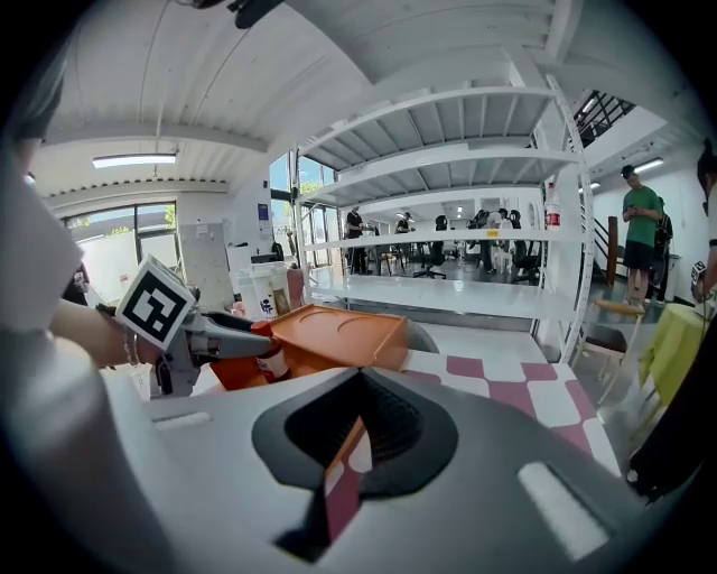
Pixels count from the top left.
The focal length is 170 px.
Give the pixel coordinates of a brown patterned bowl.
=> No brown patterned bowl in this image.
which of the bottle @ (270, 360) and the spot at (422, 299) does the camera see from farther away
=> The spot at (422, 299).
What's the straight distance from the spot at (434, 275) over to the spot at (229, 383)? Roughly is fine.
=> 307 centimeters.
